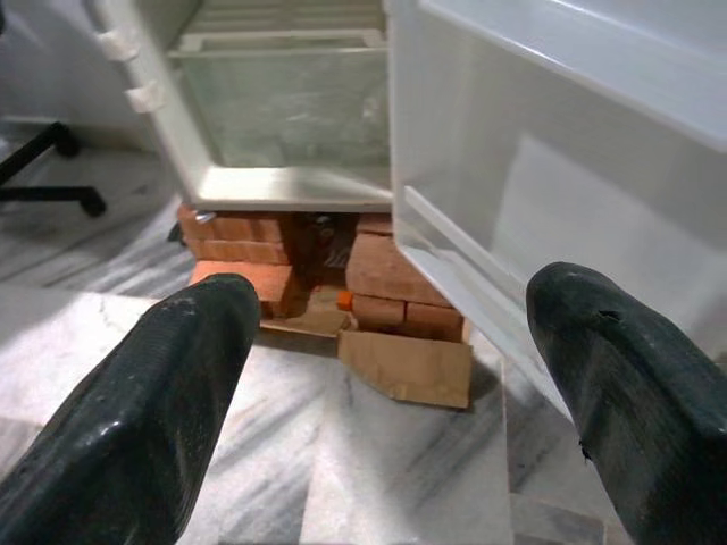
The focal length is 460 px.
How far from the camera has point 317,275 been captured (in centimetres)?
98.4

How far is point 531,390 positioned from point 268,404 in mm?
471

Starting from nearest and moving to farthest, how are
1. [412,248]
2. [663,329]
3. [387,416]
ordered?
[663,329], [412,248], [387,416]

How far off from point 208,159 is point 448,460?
65.9 cm

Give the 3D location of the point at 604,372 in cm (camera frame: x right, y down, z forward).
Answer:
(3.8, 1.6, 7.2)

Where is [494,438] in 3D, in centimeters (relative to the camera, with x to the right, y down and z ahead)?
(21.6, 28.3, 77.0)

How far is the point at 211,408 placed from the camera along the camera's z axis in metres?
0.077

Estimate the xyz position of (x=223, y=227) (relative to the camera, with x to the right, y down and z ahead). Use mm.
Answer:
(-271, -82, 870)

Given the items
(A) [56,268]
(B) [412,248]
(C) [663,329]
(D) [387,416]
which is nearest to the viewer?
(C) [663,329]

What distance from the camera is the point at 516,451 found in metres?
0.757

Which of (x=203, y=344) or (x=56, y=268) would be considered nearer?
(x=203, y=344)

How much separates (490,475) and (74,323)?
874 mm

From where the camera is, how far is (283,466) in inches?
30.14

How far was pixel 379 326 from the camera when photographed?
852mm

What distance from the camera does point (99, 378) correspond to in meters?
0.061

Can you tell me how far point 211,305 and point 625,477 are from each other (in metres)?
0.071

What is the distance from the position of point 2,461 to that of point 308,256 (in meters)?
0.656

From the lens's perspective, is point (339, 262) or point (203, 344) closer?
point (203, 344)

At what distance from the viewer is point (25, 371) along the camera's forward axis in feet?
2.960

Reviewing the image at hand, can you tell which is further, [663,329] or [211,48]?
[211,48]

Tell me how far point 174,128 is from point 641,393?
733mm

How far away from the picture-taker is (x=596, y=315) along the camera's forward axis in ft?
0.244

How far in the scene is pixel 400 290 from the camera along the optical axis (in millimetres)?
770
